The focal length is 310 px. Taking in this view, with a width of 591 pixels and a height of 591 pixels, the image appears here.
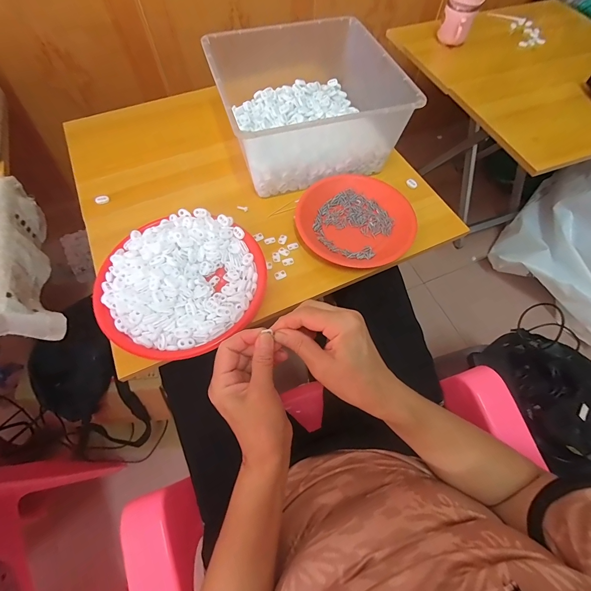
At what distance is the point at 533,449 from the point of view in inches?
15.08

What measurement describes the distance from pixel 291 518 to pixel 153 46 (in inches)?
39.48

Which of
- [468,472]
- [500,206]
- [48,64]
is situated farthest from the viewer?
[500,206]

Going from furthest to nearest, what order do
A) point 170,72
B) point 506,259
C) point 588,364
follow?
point 506,259 → point 170,72 → point 588,364

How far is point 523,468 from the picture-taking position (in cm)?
31.0

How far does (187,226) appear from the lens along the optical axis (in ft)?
1.57

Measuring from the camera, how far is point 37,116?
0.77 metres

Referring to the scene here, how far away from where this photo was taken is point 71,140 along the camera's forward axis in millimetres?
588

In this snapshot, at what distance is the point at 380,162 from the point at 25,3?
776mm

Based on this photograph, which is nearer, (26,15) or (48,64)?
(26,15)

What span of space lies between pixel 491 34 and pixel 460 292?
28.98 inches

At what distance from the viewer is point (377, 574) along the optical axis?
249 millimetres

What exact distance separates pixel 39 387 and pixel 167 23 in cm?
85.8

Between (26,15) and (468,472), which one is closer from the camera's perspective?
(468,472)

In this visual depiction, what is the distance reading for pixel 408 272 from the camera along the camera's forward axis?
1051mm

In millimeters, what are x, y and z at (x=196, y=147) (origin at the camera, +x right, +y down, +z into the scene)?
(-191, -287, 599)

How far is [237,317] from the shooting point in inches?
17.17

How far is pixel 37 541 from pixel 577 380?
1116 millimetres

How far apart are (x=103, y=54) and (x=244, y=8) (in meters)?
0.35

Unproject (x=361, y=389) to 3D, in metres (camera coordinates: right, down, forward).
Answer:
(0.059, 0.083, 0.276)

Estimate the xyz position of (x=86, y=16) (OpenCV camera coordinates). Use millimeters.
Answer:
(-448, -598, 663)

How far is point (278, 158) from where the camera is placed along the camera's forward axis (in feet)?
1.76

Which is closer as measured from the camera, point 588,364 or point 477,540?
point 477,540
